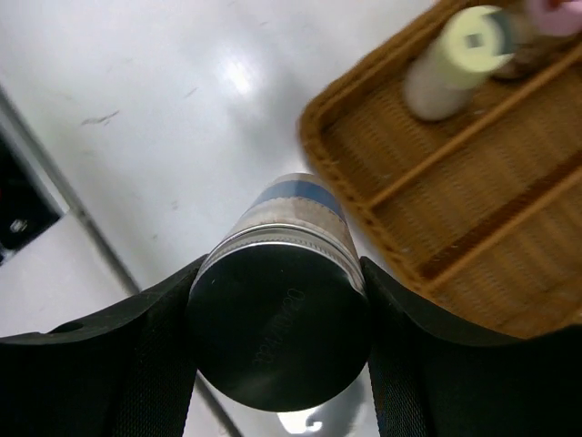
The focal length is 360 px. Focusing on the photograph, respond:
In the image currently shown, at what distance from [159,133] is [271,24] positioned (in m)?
0.16

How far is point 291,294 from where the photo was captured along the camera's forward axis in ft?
0.33

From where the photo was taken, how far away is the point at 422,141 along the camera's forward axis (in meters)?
0.36

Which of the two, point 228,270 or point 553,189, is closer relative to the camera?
point 228,270

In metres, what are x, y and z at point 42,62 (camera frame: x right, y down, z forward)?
(-0.279, -0.167, 0.383)

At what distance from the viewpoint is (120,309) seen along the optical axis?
90mm

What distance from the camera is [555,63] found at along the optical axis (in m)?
0.30

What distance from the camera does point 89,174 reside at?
38.1 centimetres

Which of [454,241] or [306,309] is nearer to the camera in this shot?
[306,309]

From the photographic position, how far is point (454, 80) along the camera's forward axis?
26.5 centimetres

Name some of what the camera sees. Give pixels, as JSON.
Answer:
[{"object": "blue-band jar", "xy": [296, 196]}]

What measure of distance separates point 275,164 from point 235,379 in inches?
11.16

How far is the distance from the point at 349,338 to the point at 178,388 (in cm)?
5.4

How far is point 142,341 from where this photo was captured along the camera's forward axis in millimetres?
83

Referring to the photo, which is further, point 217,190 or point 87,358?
point 217,190

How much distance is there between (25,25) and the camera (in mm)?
384

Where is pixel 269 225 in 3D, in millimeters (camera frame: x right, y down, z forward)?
(-9, 3, 109)

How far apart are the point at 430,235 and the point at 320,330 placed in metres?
0.28
